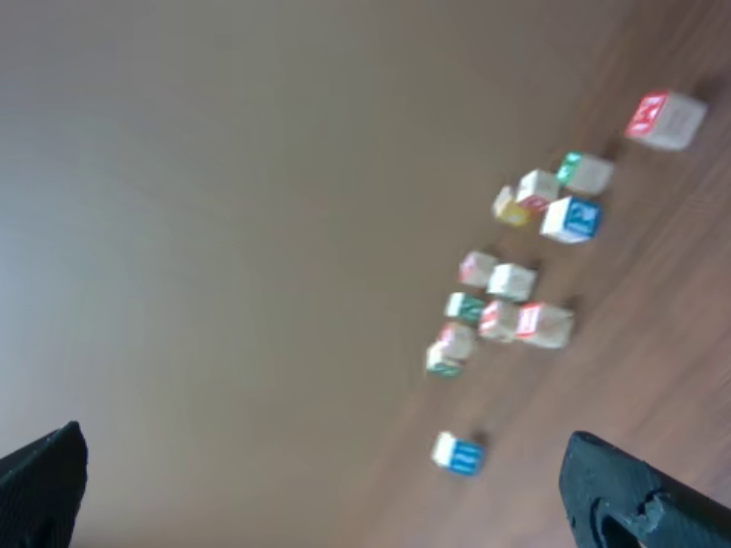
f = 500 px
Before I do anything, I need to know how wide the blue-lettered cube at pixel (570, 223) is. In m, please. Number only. 0.041
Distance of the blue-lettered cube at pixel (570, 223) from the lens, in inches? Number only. 16.7
